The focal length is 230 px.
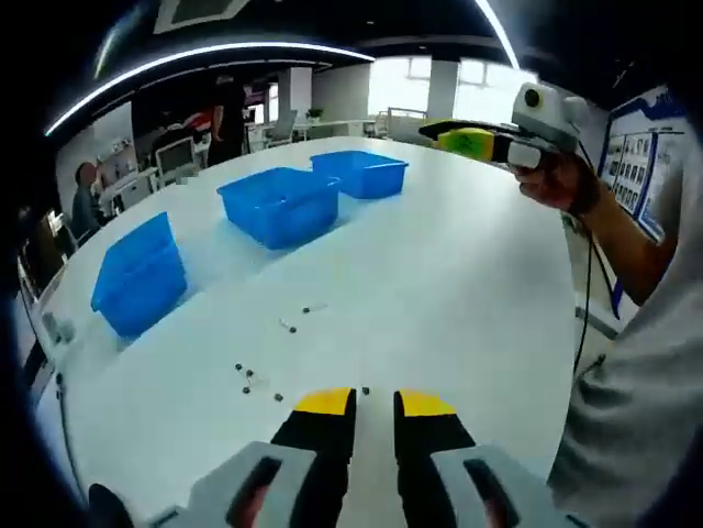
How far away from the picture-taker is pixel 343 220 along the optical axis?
30.3 cm

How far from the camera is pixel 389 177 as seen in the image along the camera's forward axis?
36.7cm

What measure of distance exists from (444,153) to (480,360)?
3.228ft

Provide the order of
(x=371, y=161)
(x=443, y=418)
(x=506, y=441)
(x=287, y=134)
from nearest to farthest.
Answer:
1. (x=443, y=418)
2. (x=506, y=441)
3. (x=371, y=161)
4. (x=287, y=134)

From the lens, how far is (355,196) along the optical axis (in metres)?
0.364

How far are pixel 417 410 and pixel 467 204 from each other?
0.397 metres

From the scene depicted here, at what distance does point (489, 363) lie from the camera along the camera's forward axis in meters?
0.151

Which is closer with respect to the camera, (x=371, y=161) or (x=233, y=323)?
(x=233, y=323)

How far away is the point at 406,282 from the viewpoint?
21.5 centimetres

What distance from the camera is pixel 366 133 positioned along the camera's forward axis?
3.788m

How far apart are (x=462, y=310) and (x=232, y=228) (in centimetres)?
31.7

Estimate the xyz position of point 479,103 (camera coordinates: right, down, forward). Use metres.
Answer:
(2.102, -3.423, 2.982)

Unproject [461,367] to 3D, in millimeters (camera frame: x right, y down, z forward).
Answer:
(67, 59, 149)

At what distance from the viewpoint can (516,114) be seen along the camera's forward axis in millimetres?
164

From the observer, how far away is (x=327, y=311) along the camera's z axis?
0.184m

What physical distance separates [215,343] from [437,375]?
6.70 inches

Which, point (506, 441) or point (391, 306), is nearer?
point (506, 441)

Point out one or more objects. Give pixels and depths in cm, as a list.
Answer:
- white table (461, 275): 22.6 cm
